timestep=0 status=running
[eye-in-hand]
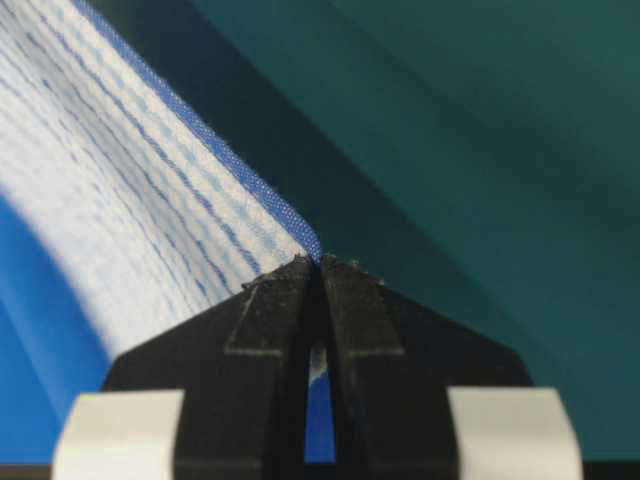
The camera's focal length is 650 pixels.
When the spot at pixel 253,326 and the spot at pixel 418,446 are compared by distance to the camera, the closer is the spot at pixel 418,446.
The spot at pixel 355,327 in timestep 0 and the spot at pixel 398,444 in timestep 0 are 2.6 cm apart.
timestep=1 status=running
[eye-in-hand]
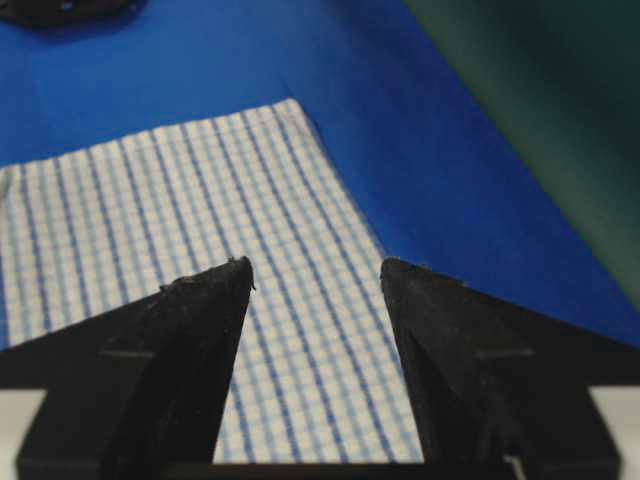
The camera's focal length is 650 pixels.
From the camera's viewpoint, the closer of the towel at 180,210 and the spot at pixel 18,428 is the spot at pixel 18,428.
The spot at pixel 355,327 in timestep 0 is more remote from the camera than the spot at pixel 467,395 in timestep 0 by 2.1 cm.
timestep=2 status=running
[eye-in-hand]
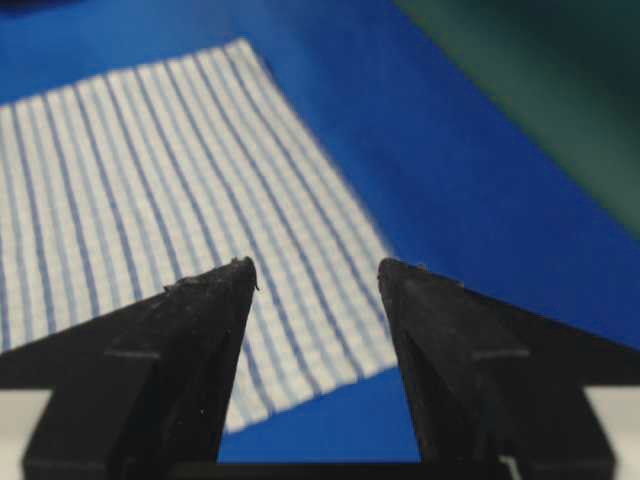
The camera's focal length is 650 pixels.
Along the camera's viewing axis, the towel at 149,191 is 48.1 cm out.
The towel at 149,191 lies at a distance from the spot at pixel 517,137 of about 29.4 cm.
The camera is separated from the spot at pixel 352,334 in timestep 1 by 45.5 cm.
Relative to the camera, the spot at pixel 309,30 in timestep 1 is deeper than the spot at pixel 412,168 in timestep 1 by 12.2 cm.
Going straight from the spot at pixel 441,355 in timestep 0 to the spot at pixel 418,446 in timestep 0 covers 1.5 cm.
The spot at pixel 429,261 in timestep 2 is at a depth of 43.4 cm.
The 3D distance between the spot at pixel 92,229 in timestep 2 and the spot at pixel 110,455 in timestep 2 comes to 40.1 cm.
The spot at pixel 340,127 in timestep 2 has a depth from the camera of 53.5 cm.
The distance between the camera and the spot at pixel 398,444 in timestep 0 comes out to 7.7 cm.
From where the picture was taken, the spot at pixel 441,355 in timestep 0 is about 8.7 cm away.
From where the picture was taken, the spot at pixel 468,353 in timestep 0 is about 8.7 cm away.
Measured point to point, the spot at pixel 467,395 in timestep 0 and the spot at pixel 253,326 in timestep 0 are 3.5 cm apart.
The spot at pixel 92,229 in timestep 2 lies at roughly 45.4 cm from the camera.
